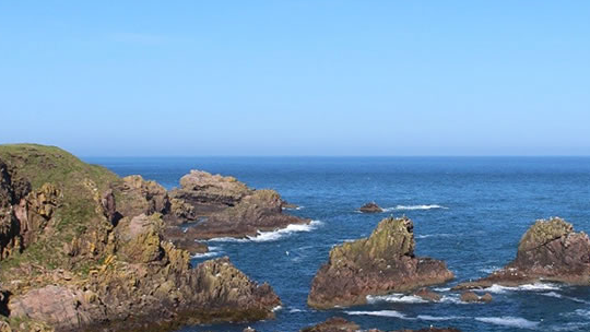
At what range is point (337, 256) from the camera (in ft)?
216

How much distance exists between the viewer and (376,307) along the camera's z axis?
60366mm

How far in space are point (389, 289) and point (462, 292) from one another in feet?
22.8

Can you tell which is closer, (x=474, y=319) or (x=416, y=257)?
(x=474, y=319)

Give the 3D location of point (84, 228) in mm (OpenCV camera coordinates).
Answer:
(-17688, 5446, 60399)

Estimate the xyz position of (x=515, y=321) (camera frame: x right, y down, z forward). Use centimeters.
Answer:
(1788, 1263, 5418)

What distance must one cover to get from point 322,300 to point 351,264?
5.30 m

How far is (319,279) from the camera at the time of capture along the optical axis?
64.3 meters

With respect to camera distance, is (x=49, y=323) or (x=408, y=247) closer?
(x=49, y=323)

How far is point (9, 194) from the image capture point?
60.4m

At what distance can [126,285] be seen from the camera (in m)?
56.6

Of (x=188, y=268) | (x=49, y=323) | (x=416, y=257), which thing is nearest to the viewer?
(x=49, y=323)

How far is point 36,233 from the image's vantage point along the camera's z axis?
59413mm

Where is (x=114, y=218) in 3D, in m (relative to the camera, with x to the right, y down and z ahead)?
(-18.26, 5.54, 72.40)

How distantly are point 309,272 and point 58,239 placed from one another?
2648cm

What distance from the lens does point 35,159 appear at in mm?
78044

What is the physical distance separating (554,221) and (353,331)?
3322cm

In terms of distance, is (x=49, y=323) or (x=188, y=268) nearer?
(x=49, y=323)

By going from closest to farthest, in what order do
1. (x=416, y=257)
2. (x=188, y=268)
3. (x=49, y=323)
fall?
(x=49, y=323) → (x=188, y=268) → (x=416, y=257)

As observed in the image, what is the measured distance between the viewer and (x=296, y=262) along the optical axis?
261ft

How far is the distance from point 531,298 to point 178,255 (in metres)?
32.0

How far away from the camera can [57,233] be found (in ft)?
196

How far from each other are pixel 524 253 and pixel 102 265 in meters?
41.9
